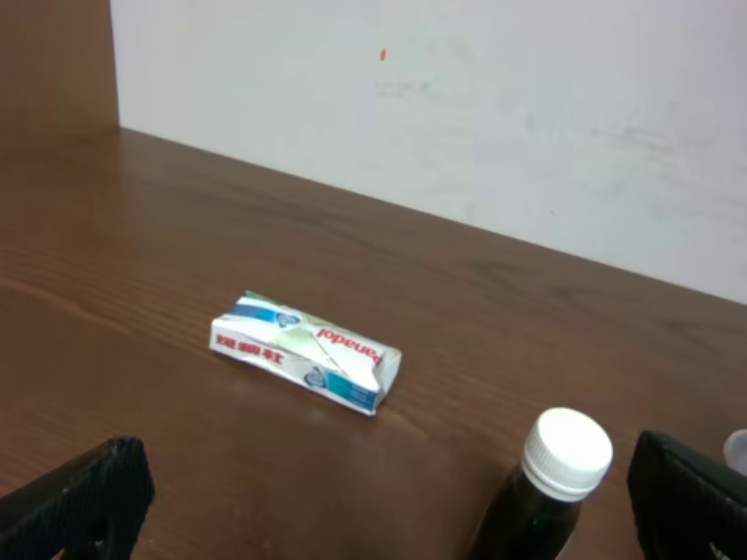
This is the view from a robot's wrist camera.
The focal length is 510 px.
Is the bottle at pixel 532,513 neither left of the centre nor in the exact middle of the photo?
yes
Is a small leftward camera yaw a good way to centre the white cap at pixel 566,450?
no
